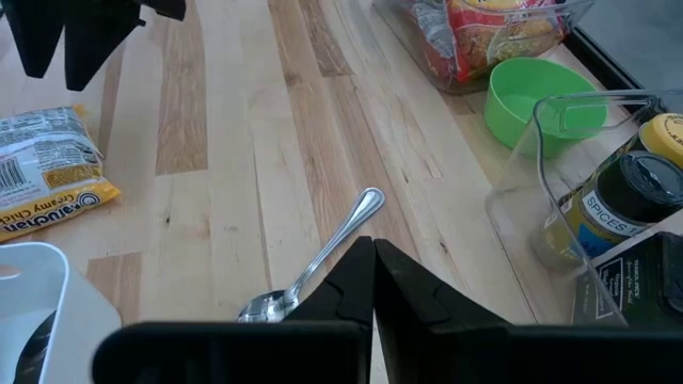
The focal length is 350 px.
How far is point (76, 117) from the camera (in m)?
0.303
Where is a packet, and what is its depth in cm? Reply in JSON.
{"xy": [56, 186], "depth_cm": 26.3}
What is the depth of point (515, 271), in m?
0.290
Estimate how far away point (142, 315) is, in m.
0.245
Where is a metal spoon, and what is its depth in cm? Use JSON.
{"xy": [267, 309], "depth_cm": 23.6}
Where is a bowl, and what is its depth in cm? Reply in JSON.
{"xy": [527, 79], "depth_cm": 39.9}
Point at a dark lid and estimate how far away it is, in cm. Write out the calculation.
Position in the image: (641, 180)
Endpoints: (640, 152), (640, 221)
Apparent span = 221 - 152 = 69 px
Real span: about 4.5 cm
Depth = focal length * real span / apparent span = 350 * 4.5 / 69 = 22.8 cm
